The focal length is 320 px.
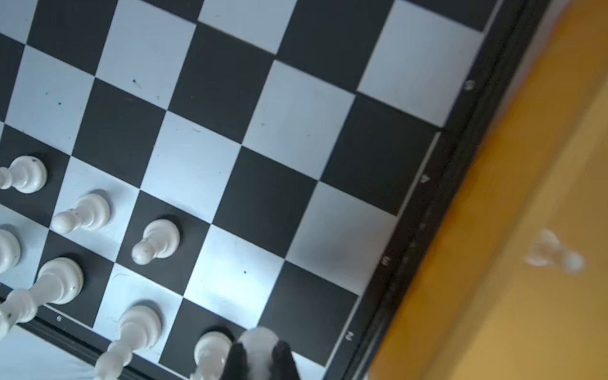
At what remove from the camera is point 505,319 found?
167 mm

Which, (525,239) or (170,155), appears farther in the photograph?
(170,155)

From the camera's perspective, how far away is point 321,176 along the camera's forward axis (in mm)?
138

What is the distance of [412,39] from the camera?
0.132 meters

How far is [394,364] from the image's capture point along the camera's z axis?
0.131m

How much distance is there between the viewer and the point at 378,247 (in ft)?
0.471

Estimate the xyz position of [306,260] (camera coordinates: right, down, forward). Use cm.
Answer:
(0.0, 2.8, 14.3)

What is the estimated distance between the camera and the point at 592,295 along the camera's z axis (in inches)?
6.54

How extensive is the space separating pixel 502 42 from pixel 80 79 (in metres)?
0.173

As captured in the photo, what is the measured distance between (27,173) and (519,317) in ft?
0.757

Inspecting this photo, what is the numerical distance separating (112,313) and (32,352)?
0.078 meters

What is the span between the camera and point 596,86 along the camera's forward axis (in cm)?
9.4

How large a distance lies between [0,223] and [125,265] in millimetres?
66

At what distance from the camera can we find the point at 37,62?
127 millimetres

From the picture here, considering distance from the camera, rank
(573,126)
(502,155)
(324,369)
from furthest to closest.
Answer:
1. (324,369)
2. (502,155)
3. (573,126)

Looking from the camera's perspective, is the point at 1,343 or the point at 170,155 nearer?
the point at 170,155

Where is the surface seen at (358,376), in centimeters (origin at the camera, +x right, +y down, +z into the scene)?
(2.2, 7.6, 15.0)
